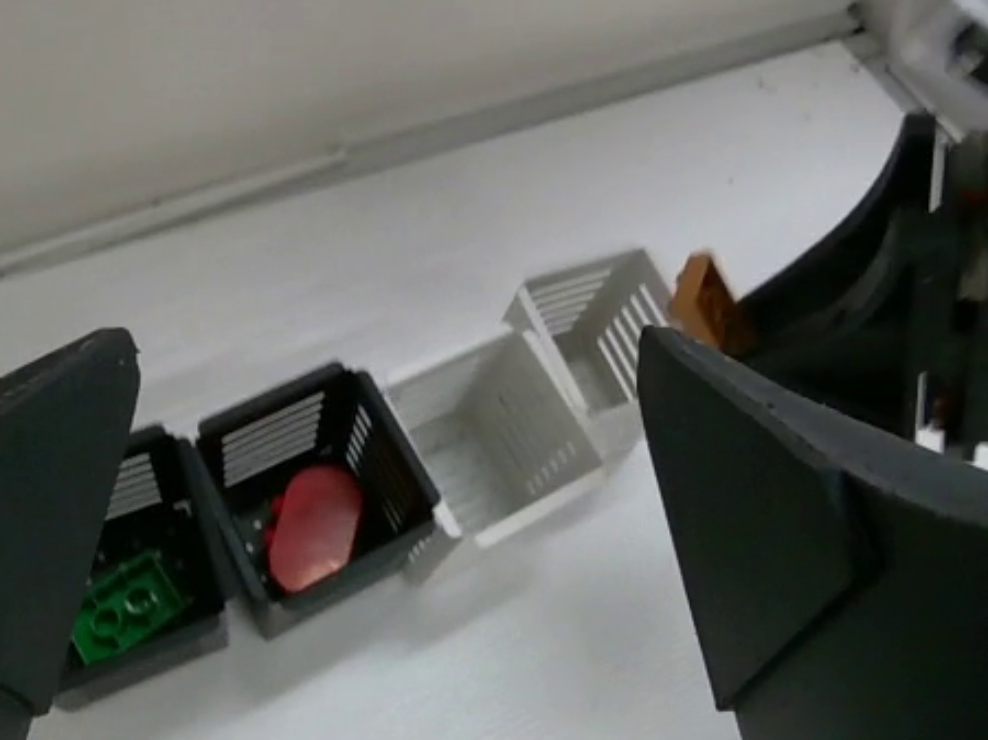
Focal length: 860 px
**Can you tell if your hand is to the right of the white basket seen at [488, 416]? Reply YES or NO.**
NO

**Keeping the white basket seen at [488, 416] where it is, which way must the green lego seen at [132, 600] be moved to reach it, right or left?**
right

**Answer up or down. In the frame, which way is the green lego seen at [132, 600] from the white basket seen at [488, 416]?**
down

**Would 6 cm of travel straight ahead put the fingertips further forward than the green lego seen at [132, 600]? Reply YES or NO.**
YES

